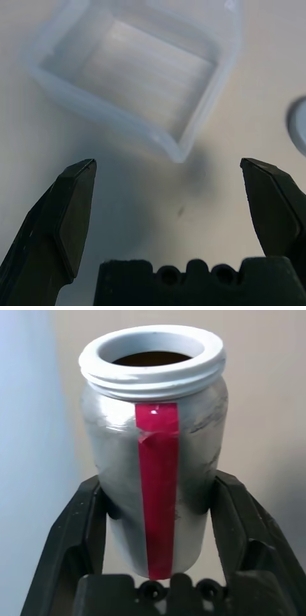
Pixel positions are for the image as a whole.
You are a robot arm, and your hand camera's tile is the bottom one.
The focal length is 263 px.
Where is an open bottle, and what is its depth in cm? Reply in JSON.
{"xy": [154, 442], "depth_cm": 7.6}
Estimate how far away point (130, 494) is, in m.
0.09
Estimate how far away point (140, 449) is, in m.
0.08
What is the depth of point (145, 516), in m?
0.10
